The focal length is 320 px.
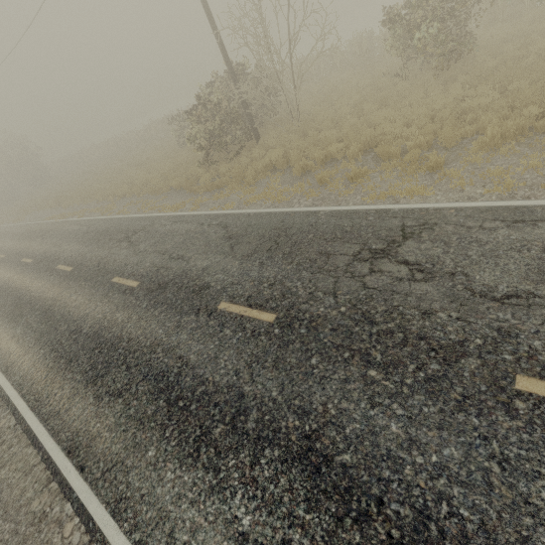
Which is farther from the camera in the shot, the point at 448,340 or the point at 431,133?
the point at 431,133

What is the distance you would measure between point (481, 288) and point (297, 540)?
3.94 meters

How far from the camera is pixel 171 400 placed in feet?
18.0

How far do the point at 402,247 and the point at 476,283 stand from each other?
147cm

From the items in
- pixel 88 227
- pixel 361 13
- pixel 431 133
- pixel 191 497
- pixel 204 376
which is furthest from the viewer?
pixel 361 13

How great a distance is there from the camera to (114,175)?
24424mm

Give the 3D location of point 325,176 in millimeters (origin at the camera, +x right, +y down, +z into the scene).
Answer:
(1605, -2961, 9537)

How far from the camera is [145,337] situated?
277 inches

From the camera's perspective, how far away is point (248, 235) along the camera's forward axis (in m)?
8.61

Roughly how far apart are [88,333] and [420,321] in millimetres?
7703

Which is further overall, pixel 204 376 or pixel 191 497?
pixel 204 376

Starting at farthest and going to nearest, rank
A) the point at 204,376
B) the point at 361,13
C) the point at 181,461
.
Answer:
the point at 361,13, the point at 204,376, the point at 181,461

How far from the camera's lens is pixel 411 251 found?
575 cm

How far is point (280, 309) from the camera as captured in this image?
596 centimetres

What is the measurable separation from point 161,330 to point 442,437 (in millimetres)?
5488

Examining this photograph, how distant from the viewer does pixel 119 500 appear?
4625mm

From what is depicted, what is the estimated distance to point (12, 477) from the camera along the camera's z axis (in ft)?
19.6

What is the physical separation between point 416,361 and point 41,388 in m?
7.91

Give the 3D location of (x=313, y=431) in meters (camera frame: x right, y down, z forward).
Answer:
(0.51, 1.99, 4.14)

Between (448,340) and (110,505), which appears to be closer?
(448,340)

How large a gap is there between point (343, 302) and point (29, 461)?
650cm

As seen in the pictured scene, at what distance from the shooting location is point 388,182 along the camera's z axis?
27.0 feet
